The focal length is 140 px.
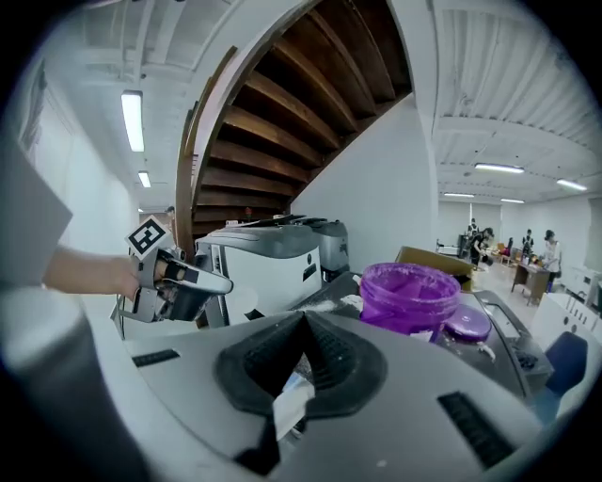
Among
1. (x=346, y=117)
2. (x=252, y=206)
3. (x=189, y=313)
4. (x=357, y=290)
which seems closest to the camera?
(x=189, y=313)

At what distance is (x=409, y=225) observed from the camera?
119.6cm

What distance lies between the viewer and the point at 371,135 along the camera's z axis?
1222 mm

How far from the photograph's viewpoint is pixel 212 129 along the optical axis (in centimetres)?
68.6

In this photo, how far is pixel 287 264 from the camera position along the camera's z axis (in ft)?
1.840

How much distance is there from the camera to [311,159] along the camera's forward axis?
1431 millimetres

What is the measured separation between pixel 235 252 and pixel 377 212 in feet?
4.454

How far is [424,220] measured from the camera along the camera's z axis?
1.111 m

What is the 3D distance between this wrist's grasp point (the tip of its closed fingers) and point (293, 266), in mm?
481

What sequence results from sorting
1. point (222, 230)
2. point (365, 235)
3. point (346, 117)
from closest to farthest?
1. point (222, 230)
2. point (346, 117)
3. point (365, 235)

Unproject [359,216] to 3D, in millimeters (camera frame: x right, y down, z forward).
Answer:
(598, -266, 1473)

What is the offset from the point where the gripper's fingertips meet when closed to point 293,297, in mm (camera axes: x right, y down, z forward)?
(-39, 186, 481)

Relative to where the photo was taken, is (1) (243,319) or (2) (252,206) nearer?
(1) (243,319)

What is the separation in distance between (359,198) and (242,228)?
125.9 centimetres

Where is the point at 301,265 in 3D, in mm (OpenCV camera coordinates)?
(-14, 110, 632)

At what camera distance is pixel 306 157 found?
1.356m

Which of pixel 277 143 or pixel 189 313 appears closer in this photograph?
pixel 189 313

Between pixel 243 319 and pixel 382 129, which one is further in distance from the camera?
pixel 382 129

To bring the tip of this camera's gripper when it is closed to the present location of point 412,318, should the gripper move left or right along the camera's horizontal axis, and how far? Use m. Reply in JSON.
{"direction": "right", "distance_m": 0.141}

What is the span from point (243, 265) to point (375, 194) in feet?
4.556

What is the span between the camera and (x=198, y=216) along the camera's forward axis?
133.8 centimetres

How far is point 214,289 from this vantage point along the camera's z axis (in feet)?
0.631

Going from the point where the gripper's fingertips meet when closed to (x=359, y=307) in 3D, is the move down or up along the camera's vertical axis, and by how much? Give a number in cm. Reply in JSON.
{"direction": "down", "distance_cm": 14.5}

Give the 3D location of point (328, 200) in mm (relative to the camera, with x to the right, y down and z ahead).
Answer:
(291, -487, 1661)

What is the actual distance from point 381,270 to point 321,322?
20.0cm

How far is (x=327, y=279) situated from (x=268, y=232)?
31.85 inches

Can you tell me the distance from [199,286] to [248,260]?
0.356 meters
